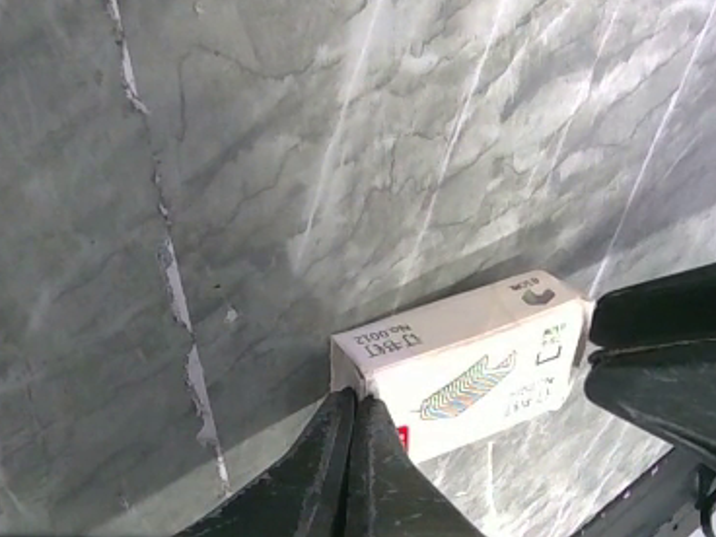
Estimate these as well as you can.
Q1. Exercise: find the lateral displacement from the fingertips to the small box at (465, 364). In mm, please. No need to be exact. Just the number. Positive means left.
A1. -21

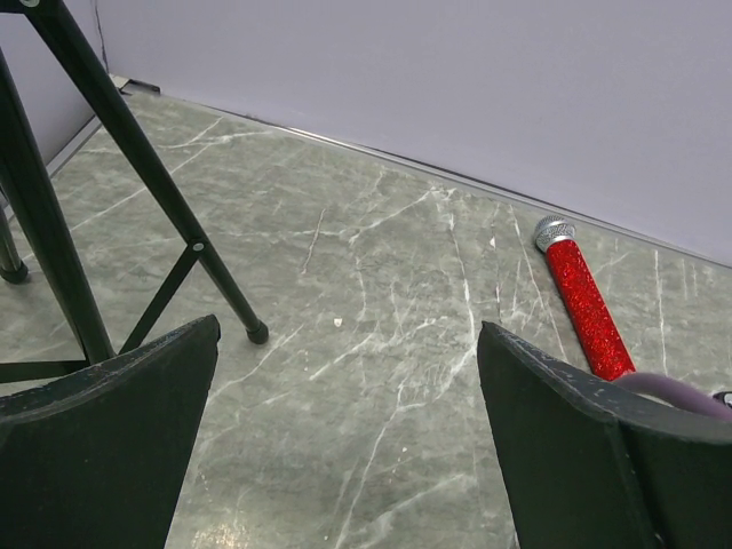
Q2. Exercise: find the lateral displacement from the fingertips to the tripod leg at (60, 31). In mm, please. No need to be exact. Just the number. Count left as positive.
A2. 103

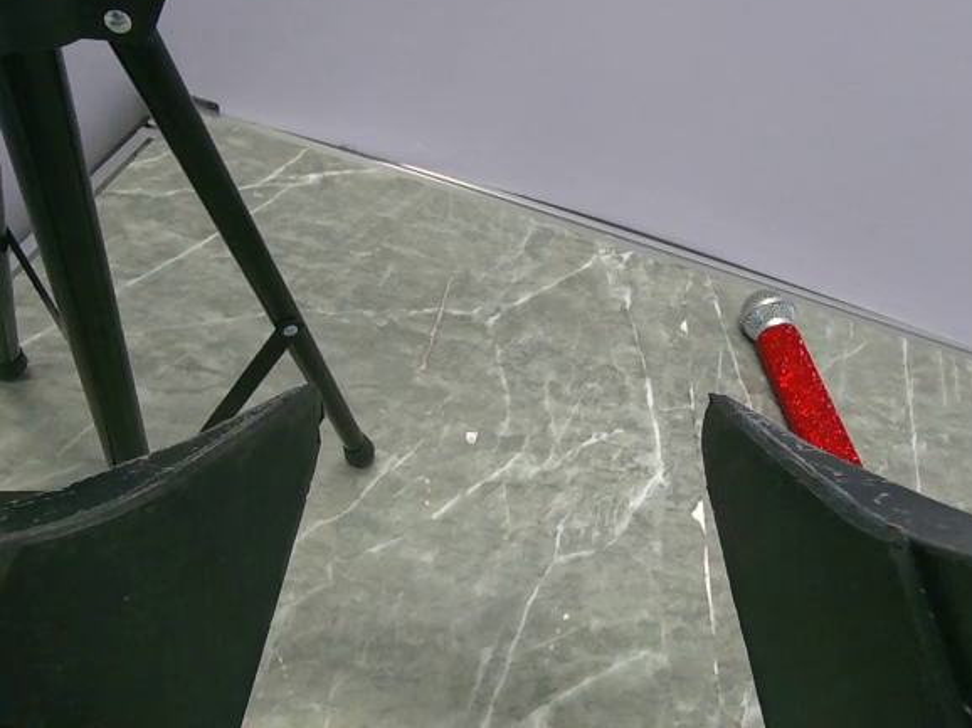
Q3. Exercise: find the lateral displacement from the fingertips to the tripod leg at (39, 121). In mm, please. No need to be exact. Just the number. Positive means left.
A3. 133

